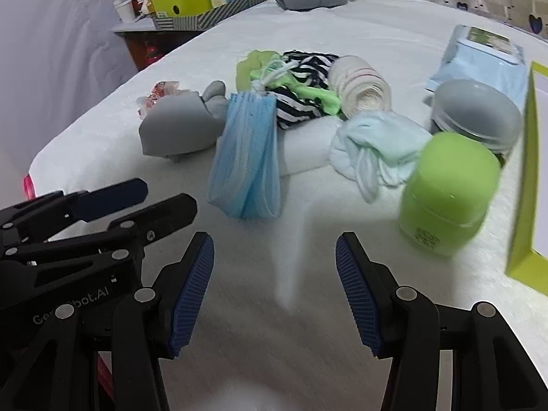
Q1. Moving straight at a fixed speed, which of the grey cloth pouch or the green jar would take the camera more seconds to touch?
A1. the grey cloth pouch

Q2. Working left-to-right across the frame, which of the striped sock roll and the wipes pack gets handled last, the wipes pack or the striped sock roll?
A2. the wipes pack

Q3. After turning the image 90 degrees clockwise, is the grey cloth pouch above or below the wipes pack?
A3. above

Q4. Placing cropped thumbnails of the striped sock roll and the grey cloth pouch side by side in their original left-to-right order, which would be at the left end, the striped sock roll or the grey cloth pouch?
A4. the grey cloth pouch

Q5. Is a small rightward camera yaw a good way to centre the green jar?
A5. yes

Q6. Suppose the wipes pack were placed in the green jar's spot. Would it appear smaller in the camera image than it does now?
A6. no

